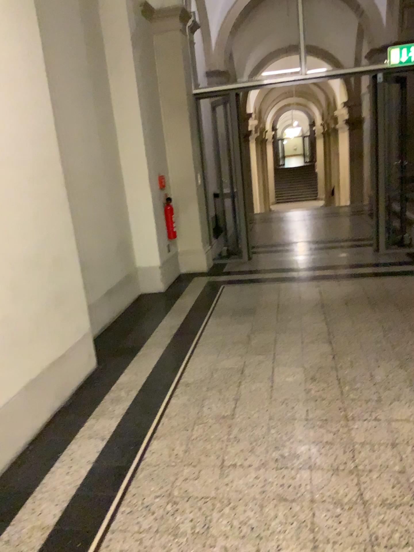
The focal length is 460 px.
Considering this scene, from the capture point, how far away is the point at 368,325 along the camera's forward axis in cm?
364

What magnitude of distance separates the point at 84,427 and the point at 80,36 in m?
3.28

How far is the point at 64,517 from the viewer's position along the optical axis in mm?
1913

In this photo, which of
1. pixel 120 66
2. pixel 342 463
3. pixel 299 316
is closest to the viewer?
pixel 342 463

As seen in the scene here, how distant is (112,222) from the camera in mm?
4672

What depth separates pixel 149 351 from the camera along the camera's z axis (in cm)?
353

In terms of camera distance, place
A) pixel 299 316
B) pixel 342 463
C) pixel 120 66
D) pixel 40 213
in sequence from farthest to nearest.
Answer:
pixel 120 66 > pixel 299 316 > pixel 40 213 > pixel 342 463

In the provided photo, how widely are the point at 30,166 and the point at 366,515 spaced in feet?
7.98

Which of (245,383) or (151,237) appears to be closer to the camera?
(245,383)

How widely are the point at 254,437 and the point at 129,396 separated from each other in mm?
900

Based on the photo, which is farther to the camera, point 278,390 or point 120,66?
point 120,66

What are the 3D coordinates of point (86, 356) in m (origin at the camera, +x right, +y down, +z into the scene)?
(-0.85, 0.61, 3.27)

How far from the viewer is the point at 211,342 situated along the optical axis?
3.61 m

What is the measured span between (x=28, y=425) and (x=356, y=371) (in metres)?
1.99

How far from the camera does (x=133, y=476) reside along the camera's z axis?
2123 millimetres

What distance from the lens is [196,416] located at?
8.49 ft

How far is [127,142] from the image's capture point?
4.78 meters

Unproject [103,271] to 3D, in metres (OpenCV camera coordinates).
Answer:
(-0.98, 0.02, 4.37)

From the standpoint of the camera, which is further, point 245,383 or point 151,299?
point 151,299

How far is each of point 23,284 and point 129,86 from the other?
9.69 ft

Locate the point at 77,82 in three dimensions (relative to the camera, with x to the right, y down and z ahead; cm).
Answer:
(-110, -161, 393)

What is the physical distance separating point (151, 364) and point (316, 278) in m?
2.37

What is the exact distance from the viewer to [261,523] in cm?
179
